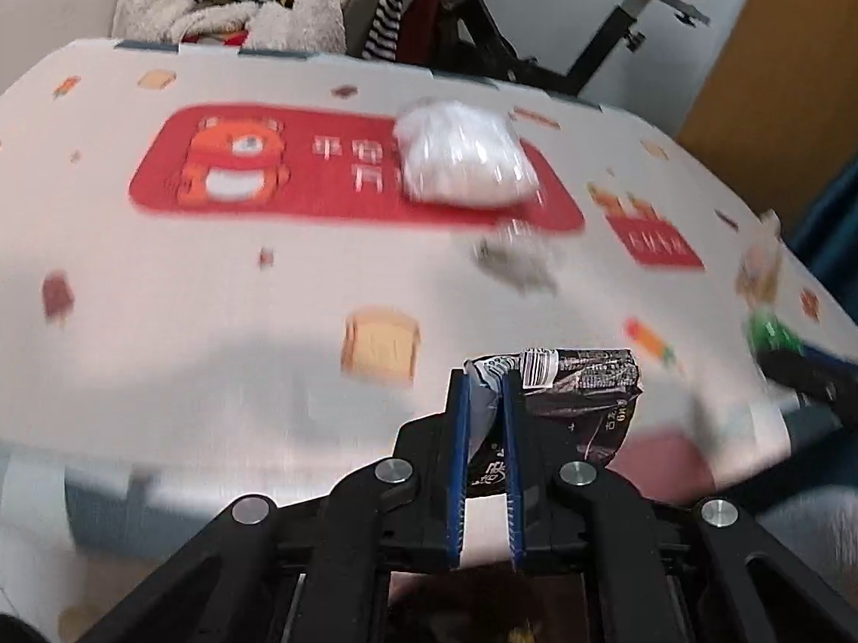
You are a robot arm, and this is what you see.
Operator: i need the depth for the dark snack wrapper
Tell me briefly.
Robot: It's about 13.7 cm away.
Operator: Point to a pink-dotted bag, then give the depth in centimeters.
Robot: The camera can't see the pink-dotted bag from here.
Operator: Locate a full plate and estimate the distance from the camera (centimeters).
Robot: I don't see the full plate anywhere in the frame.
